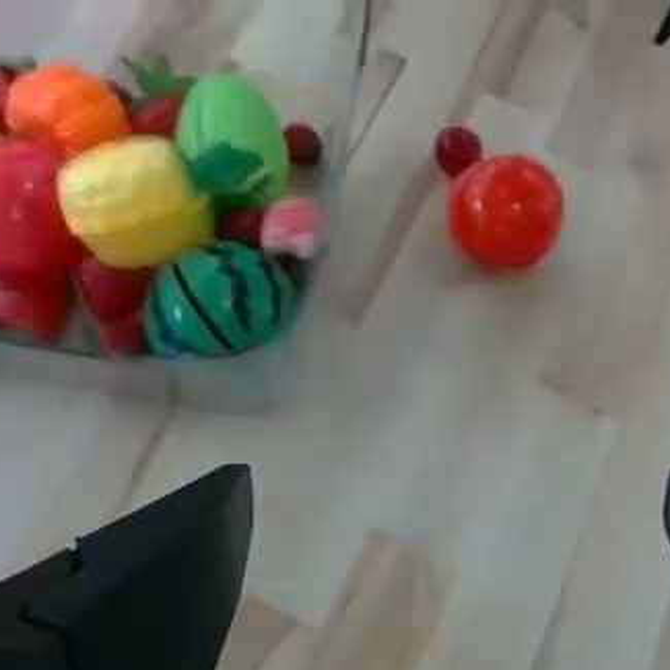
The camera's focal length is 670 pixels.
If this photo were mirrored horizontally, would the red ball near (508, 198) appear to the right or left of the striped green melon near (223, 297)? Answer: left
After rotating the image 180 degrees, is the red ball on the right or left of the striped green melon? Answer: left
